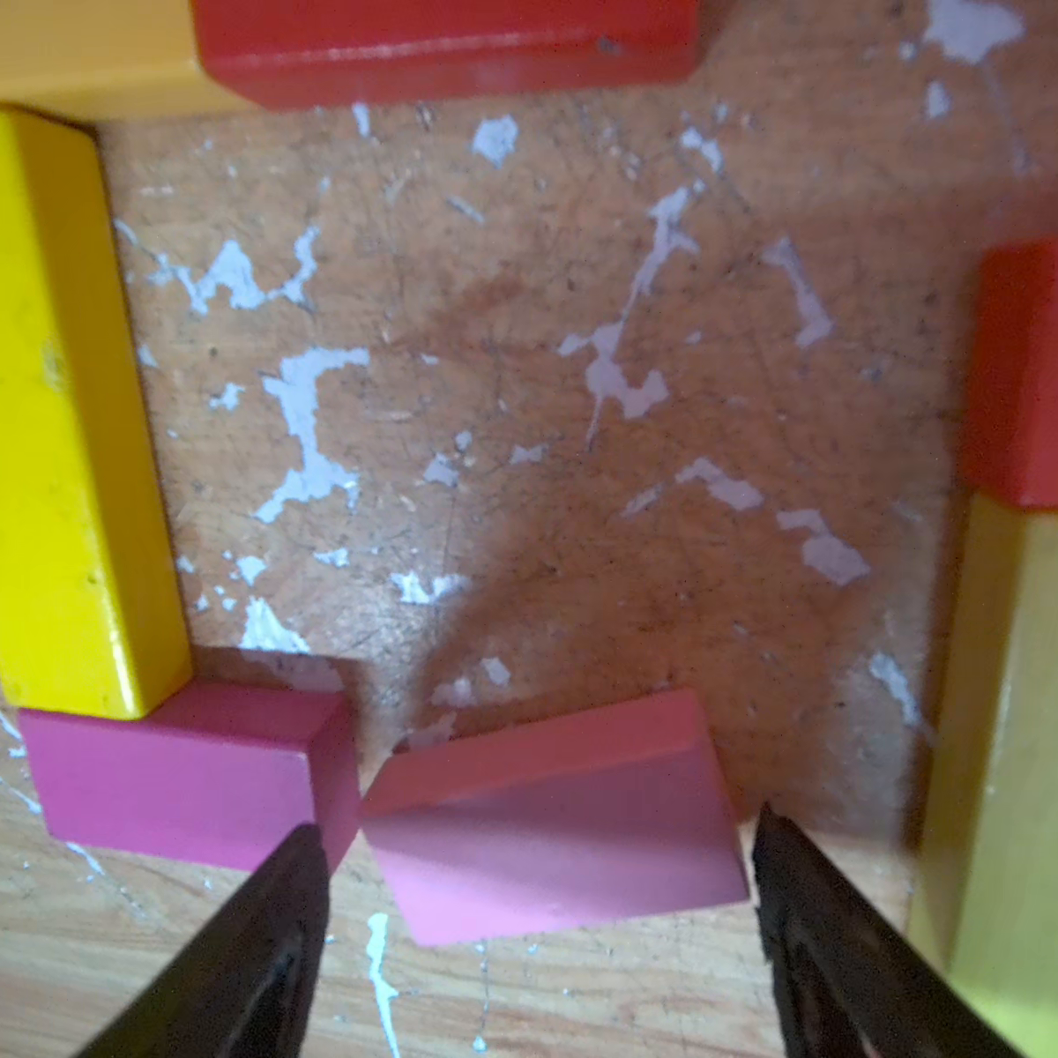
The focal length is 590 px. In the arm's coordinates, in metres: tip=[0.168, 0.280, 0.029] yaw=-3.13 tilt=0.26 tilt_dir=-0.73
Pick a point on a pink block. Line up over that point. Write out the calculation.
Pink block: pixel (557, 824)
Where the gripper would land: (549, 849)
Gap right in the picture ≈ 0.001 m
Gap up in the picture ≈ 0.005 m
Picture right, in the arm's axes = (cos(yaw), sin(yaw)) = (cos(-3.13), sin(-3.13)) = (-1.000, -0.012)
Picture up, in the arm's axes = (-sin(yaw), cos(yaw)) = (0.012, -1.000)
Move = gap right · picture right + gap up · picture up = 0.001 · (-1.000, -0.012) + 0.005 · (0.012, -1.000) = (-0.001, -0.005) m
New position = tip + move = (0.168, 0.280) + (-0.001, -0.005) = (0.167, 0.275) m
Distance to move = √((-0.001)² + (-0.005)²) = 0.005 m
Lined up already (within 0.02 m)? 0.005 < 0.02, so yes
